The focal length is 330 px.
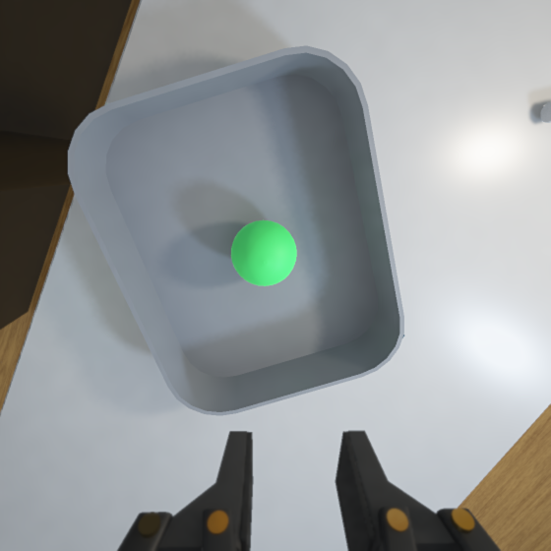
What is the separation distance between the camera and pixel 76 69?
79.2cm

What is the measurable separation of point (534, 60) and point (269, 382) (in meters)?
0.373

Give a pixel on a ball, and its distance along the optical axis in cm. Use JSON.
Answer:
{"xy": [264, 253], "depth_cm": 25.4}

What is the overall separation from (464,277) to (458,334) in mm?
66

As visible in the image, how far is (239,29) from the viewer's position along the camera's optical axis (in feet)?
0.840

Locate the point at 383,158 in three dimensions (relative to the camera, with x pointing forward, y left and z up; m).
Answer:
(0.295, -0.098, 0.106)

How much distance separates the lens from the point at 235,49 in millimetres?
260

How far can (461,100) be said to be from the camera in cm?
28.4

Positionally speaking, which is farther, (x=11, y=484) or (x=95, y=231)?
(x=11, y=484)

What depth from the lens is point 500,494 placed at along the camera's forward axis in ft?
5.300

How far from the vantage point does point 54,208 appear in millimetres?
992

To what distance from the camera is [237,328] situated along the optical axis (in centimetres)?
33.5

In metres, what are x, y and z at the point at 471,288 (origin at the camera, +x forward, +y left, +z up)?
(0.344, -0.208, -0.014)

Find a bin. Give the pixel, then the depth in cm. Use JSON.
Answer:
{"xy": [223, 177], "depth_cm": 28.7}

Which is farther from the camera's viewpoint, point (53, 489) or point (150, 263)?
point (53, 489)

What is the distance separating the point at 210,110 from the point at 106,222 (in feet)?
0.409

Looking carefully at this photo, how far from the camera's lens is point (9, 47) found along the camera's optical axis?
1.924 ft

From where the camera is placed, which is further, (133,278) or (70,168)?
(133,278)

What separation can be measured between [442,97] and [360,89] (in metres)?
0.107
